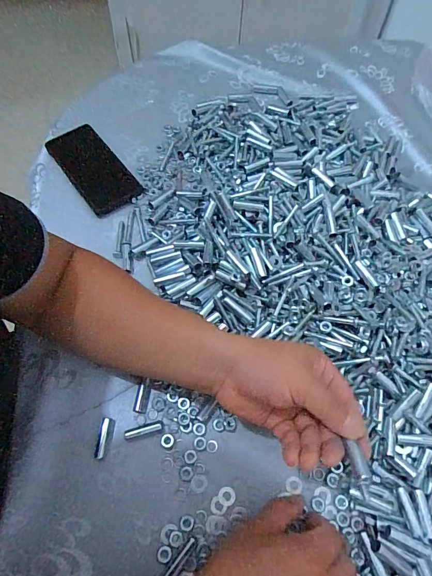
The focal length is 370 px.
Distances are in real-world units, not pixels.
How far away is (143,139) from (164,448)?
0.440 metres

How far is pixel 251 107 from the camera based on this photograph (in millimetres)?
589

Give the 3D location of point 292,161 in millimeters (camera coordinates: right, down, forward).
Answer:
(107, -178, 514)

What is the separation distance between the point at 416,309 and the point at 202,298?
9.33 inches

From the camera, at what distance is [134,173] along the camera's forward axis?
1.742 ft

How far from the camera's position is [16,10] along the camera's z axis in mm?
1263

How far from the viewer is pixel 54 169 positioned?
0.531 metres

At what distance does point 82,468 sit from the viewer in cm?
37.4

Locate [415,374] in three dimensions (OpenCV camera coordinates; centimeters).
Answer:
(21.0, 9.1, 38.6)

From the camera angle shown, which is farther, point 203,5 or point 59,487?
point 203,5

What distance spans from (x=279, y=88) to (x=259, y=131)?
5.20 inches

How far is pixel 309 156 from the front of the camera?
0.522 meters

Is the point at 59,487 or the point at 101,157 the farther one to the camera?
the point at 101,157

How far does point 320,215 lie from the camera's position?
46.3 centimetres

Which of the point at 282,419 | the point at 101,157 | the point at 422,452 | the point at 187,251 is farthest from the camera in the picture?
the point at 101,157

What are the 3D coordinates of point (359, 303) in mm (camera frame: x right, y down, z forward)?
(162, 18, 412)

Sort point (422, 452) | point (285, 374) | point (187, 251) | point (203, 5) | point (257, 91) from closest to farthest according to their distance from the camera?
point (285, 374)
point (422, 452)
point (187, 251)
point (257, 91)
point (203, 5)

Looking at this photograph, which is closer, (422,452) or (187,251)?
(422,452)

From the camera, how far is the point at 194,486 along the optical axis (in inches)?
14.32

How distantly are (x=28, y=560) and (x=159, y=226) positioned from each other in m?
0.377

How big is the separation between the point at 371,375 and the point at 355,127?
0.398m

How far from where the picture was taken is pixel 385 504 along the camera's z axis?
0.354 metres

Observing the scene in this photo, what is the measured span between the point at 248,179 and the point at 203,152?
82 millimetres
